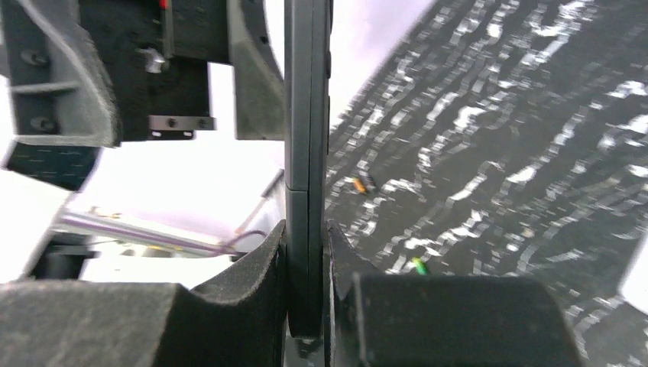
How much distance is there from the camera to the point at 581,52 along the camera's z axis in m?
0.38

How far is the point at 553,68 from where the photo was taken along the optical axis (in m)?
0.40

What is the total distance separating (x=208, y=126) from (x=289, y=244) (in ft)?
0.50

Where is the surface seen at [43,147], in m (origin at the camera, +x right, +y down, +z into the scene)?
(-0.215, -0.030, 0.250)

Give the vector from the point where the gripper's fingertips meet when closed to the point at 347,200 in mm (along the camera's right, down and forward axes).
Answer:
(49, 7, 449)

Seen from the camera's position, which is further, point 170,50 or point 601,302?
point 601,302

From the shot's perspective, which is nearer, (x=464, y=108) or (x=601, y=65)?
(x=601, y=65)

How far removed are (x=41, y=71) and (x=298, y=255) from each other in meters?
0.15

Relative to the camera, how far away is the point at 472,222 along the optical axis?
407 mm

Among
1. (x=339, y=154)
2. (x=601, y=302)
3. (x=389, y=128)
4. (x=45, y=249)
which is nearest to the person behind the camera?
(x=601, y=302)

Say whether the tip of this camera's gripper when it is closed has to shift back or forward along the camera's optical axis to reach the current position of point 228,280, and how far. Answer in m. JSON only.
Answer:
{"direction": "back", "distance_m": 0.070}

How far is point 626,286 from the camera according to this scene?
280 mm

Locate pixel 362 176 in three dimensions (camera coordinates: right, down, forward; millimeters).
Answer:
(67, -19, 590)

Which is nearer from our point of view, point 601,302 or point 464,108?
point 601,302

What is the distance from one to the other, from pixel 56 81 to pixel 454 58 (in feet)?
1.70

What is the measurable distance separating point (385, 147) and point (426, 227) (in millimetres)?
174

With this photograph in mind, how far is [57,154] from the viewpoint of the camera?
0.26 metres

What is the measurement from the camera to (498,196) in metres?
0.39

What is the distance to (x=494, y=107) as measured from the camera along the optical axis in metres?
0.44

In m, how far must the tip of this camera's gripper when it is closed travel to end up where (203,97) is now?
0.13

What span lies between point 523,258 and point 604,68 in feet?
0.73

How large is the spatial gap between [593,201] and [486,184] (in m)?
0.11

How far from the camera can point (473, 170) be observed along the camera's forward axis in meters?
0.43

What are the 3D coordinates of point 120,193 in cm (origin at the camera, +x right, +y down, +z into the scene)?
(-44.6, 1.5, 71.9)

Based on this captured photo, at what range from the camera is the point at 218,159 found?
0.73 m

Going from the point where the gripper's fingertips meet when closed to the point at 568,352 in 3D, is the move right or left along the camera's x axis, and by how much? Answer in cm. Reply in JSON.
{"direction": "right", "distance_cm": 3.0}

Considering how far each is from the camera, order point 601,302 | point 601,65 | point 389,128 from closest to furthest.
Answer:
point 601,302, point 601,65, point 389,128
